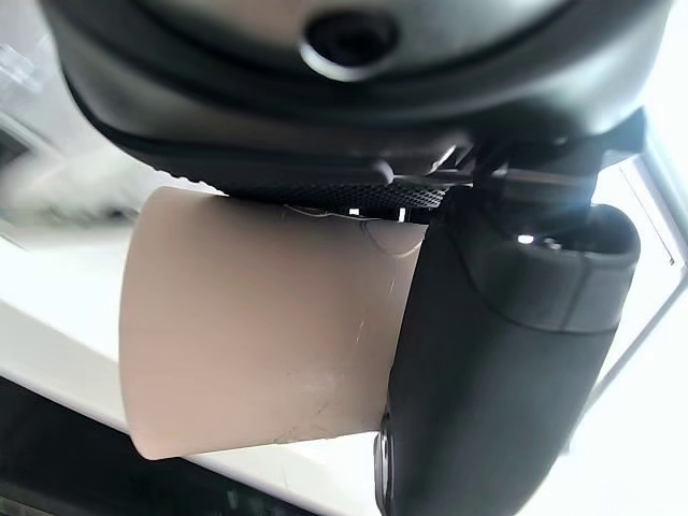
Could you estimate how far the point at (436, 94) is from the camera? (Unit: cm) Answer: Close to 4.9 cm.
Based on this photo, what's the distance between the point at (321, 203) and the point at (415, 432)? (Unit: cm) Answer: 6.2 cm or so.
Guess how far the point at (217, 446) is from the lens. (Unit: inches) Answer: It's roughly 3.3 in from the lens.
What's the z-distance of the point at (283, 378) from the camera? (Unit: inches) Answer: Maybe 3.3 in.
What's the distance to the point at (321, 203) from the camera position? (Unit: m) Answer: Its depth is about 0.088 m.
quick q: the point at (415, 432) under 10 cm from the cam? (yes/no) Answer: Yes.
